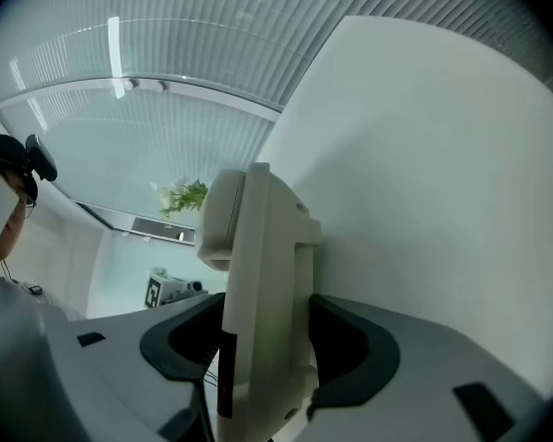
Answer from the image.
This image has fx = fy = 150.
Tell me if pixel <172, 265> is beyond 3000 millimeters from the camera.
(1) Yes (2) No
(2) No
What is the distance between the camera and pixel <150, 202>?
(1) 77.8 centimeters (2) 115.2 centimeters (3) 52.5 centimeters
(1) 77.8 centimeters
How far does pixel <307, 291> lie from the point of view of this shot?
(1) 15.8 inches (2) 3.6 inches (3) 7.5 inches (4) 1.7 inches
(2) 3.6 inches
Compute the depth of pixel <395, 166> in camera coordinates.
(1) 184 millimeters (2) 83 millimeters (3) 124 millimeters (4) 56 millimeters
(2) 83 millimeters
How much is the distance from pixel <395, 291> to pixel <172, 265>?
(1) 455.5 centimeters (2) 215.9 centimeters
(2) 215.9 centimeters
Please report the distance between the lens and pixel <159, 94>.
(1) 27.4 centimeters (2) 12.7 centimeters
(1) 27.4 centimeters
